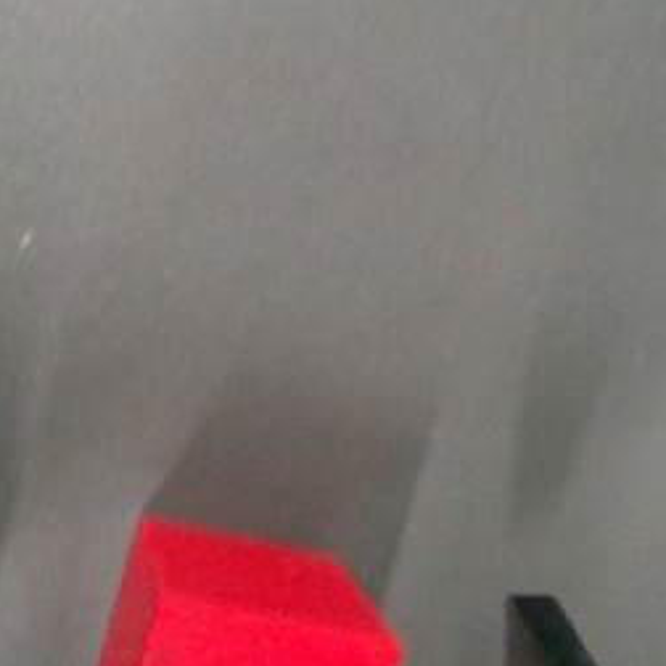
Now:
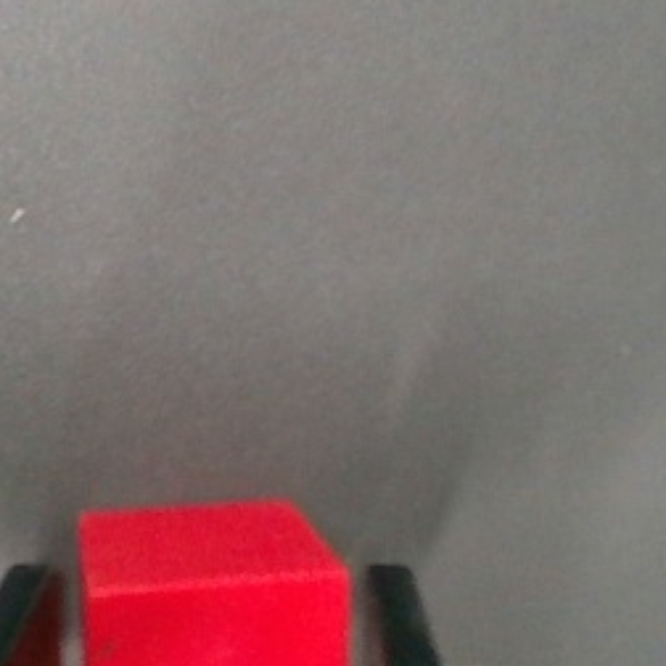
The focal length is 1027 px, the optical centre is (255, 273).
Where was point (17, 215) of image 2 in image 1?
[26, 239]
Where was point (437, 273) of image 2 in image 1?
[449, 286]
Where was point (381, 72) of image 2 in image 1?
[389, 85]
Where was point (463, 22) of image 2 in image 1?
[471, 32]
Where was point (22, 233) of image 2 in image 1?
[32, 257]
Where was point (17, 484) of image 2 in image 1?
[33, 507]
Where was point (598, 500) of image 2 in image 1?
[616, 509]
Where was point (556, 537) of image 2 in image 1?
[574, 547]
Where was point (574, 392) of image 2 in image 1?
[590, 402]
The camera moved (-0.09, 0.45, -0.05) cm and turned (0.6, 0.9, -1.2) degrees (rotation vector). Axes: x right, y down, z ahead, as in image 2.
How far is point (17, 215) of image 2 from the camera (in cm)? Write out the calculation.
In image 1: (26, 239)
Lens distortion: small
Corrected for the turn = (26, 239) rotated by (-0.6, -0.9, 1.2) degrees = (10, 245)
Disparity in y = 245 − 215 = 30 px
Pixels from centre = 245 − 273 = -28 px
Depth = (focal length × move down − pixels from centre × move ahead) ÷ disparity = (1027 × 0.45 − (-28) × (-0.05)) ÷ 30 = (462.15 − 1.4) ÷ 30 = 460.75 ÷ 30 = 15.4 cm
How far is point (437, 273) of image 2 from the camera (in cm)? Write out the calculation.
In image 1: (449, 286)
Lens distortion: small
Corrected for the turn = (449, 286) rotated by (-0.6, -0.9, 1.2) degrees = (432, 301)
Disparity in y = 301 − 273 = 28 px
Pixels from centre = 301 − 273 = 28 px
Depth = (focal length × move down − pixels from centre × move ahead) ÷ disparity = (1027 × 0.45 − 28 × (-0.05)) ÷ 28 = (462.15 − (-1.4)) ÷ 28 = 463.55 ÷ 28 = 16.6 cm
